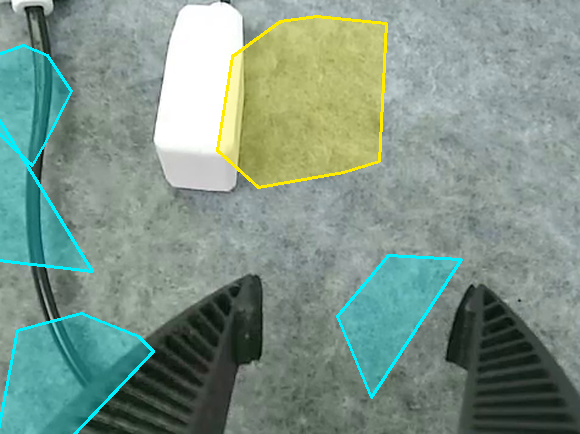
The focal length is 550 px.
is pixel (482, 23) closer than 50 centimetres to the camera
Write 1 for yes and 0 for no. 1
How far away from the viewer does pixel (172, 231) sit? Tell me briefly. Maybe 16.7 centimetres.
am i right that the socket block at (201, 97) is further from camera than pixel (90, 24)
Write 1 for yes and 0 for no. 0
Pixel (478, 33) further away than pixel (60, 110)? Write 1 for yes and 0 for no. 1
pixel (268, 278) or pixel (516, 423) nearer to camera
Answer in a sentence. Pretty sure it's pixel (516, 423).
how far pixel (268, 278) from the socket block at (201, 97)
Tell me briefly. Approximately 5.8 centimetres.
